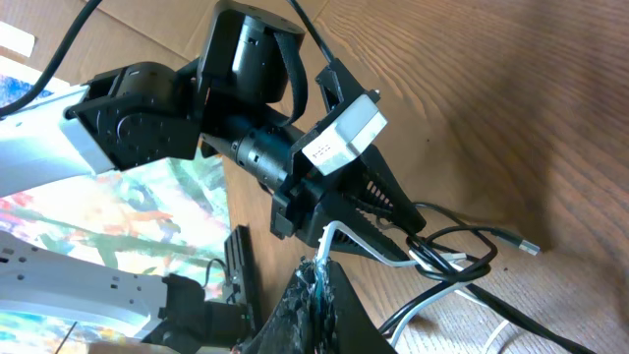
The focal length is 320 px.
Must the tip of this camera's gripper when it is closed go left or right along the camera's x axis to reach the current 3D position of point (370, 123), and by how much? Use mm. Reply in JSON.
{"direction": "right", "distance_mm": 35}

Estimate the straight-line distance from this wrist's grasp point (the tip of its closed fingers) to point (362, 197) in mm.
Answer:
161

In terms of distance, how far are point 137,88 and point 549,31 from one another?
0.385 m

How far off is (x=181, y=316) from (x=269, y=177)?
28.7cm

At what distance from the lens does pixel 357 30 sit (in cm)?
61.3

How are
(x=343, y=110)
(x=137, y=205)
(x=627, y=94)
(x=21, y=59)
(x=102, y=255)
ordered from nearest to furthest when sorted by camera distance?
(x=343, y=110) < (x=627, y=94) < (x=21, y=59) < (x=137, y=205) < (x=102, y=255)

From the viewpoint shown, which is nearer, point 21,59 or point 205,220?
point 21,59

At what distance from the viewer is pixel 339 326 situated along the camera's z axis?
63 mm

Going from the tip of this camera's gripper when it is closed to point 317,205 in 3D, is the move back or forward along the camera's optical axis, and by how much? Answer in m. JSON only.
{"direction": "forward", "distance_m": 0.127}

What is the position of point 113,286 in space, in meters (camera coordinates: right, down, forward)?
(-0.238, 0.133, 0.379)

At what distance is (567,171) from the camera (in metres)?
0.265

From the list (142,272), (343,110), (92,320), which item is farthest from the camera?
(142,272)

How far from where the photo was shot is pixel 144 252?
111.8 cm

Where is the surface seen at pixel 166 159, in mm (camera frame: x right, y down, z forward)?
(-426, -46, 934)

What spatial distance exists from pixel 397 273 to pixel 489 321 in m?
0.103

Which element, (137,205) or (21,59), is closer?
(21,59)

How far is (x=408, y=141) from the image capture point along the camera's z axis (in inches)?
16.23

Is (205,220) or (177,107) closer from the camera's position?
(177,107)

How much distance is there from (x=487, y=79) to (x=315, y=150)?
0.877 ft

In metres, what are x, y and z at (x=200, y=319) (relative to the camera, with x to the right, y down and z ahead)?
(-0.154, 0.199, 0.440)

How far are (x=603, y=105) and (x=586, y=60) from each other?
51 millimetres

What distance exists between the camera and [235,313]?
484mm

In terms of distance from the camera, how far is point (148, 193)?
98.4 cm

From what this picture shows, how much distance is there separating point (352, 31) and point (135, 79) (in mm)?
503

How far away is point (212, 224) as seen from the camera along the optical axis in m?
1.128

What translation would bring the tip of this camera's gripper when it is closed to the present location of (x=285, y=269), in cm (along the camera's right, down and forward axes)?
(-4.2, 11.6, 41.4)

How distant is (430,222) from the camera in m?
0.345
